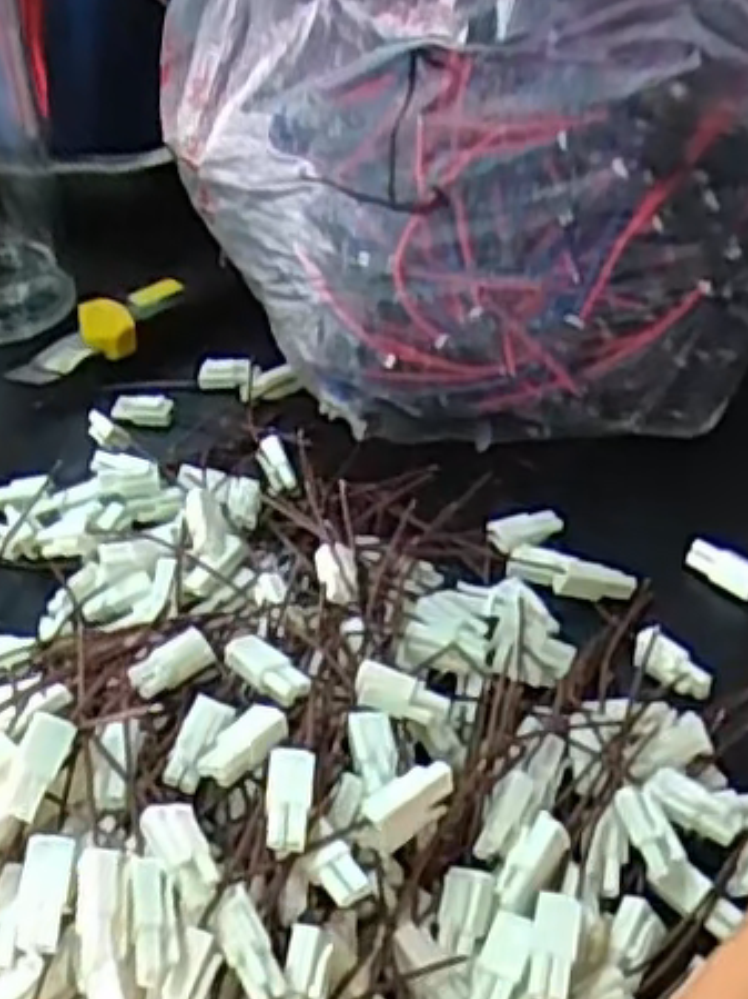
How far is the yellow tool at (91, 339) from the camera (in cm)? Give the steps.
Edges: (9, 379), (183, 285)
Real span parallel to the image plane ≈ 8.5 cm
Span in the image = √((183 - 9)² + (379 - 285)²) = 198 px
Focal length ≈ 1250 px
Distance from the camera = focal length · real span / span in the image = 1250 · 8.5 / 198 = 53.7 cm
